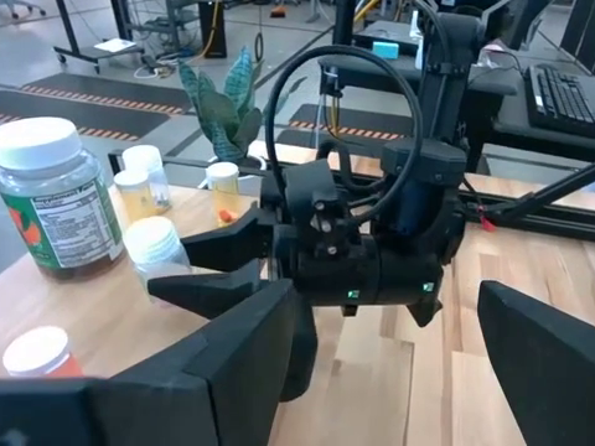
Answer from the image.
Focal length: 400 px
### Sorting the image centre and the bottle at (48,172) by x ascending, which comes first, the centre or the object?
The object.

### If the robot kept only the right half of the image, would the white cap at (35,143) still be visible?
No.

